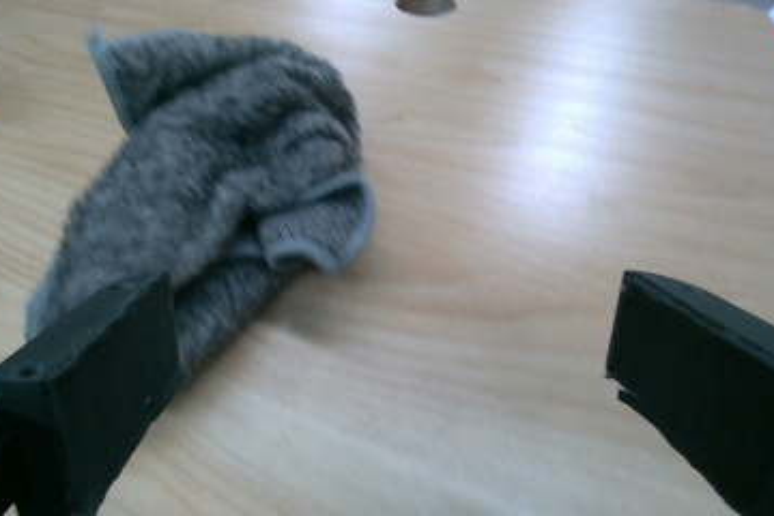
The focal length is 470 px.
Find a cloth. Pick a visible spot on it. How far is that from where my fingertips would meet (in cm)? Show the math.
Where the fingertips would meet: at (390, 285), depth: about 11.2 cm
Cloth: at (224, 181), depth: about 17.6 cm
Forward = object depth - fingertip depth = 17.6 - 11.2 = 6.4 cm
Right of the fingertips: about -5.7 cm
Down from the fingertips: about -3.5 cm
Straight-line distance = sqrt(forward^2 + right^2 + down^2) = sqrt(6.4^2 + (-5.7)^2 + (-3.5)^2) = 9.3 cm
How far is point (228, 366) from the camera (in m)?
0.176
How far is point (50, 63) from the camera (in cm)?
32.9
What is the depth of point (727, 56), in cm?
31.1
